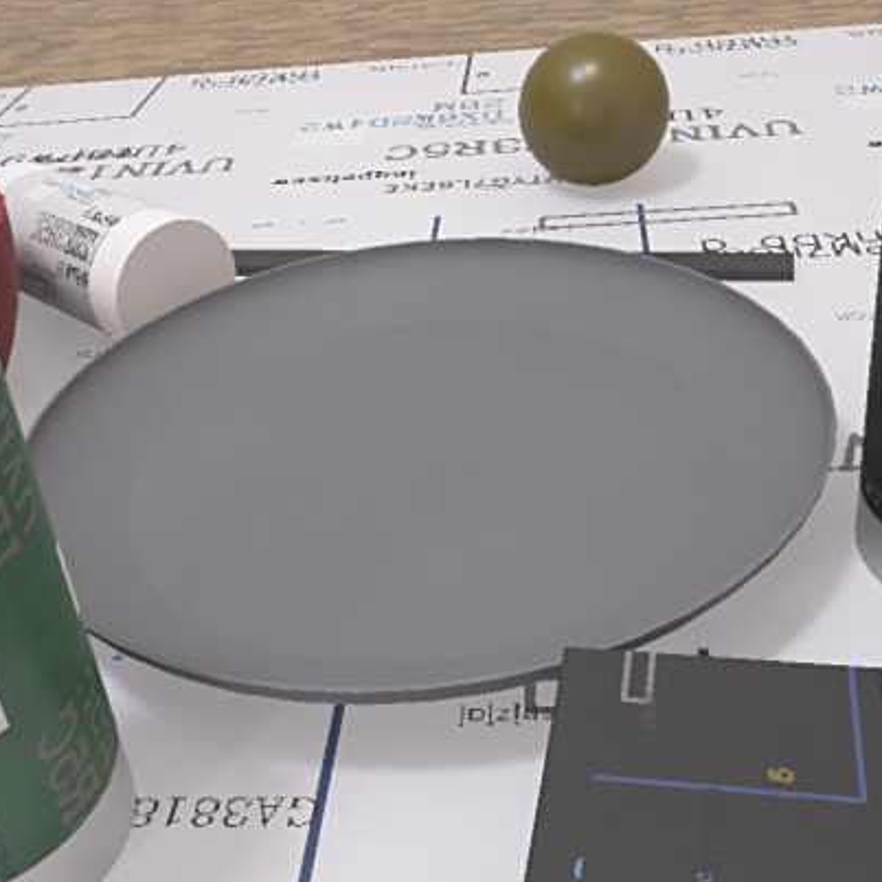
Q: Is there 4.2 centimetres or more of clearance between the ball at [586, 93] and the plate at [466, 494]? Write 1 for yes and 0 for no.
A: 1
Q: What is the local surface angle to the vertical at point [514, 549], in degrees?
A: 90°.
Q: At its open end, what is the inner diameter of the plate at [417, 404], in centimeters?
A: 19.8 centimetres.
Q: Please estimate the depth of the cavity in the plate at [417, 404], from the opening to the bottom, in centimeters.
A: 1.6 centimetres.
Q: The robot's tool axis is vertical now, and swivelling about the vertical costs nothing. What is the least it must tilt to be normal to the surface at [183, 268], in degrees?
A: 90°.
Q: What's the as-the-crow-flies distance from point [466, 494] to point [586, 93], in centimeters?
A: 19.4 centimetres.
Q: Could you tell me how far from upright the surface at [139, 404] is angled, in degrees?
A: 66°.
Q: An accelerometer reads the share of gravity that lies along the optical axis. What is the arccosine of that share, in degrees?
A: 57°.
